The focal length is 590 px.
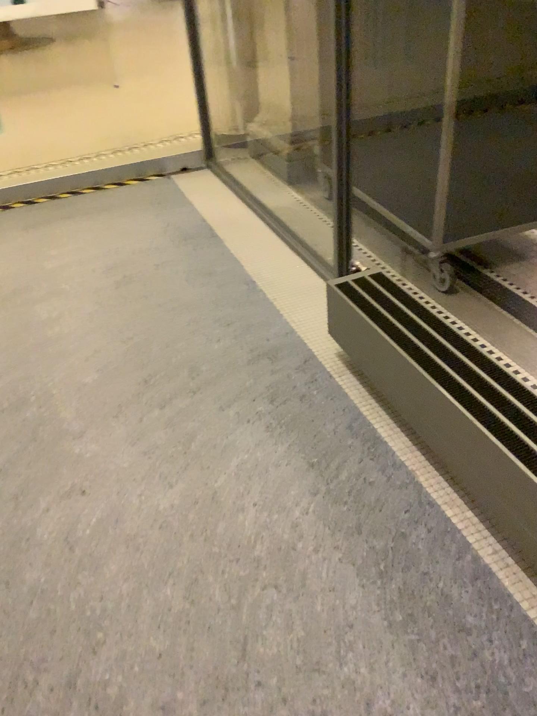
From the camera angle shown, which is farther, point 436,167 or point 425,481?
point 436,167

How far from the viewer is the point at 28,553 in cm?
153

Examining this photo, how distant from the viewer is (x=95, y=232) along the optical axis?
3.23 meters

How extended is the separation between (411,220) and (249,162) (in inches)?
70.7

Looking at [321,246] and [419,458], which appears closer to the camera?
[419,458]

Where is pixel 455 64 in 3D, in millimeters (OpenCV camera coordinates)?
(633, -959, 1986)

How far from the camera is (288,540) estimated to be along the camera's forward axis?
4.86ft

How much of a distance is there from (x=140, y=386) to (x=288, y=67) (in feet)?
7.41

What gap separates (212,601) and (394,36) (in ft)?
6.71

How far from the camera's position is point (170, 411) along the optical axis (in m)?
1.94

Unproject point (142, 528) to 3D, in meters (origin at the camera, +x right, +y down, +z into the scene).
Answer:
(-0.33, 0.47, 1.55)

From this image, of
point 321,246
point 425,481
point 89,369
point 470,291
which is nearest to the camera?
point 425,481

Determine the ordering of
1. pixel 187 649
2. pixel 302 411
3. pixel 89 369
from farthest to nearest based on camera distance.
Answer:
1. pixel 89 369
2. pixel 302 411
3. pixel 187 649

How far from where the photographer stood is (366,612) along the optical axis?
1307 mm

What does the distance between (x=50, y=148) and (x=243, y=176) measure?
6.23 feet

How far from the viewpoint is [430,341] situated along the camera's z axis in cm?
161

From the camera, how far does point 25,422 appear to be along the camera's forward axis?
6.42 ft

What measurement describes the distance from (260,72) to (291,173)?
629mm

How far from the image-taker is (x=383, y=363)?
1691mm

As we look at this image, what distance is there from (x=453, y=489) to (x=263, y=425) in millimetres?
594

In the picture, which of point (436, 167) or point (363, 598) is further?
point (436, 167)

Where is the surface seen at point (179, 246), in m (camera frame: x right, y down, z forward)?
(-0.44, -0.52, 2.96)

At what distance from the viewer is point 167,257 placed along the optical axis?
2869 mm
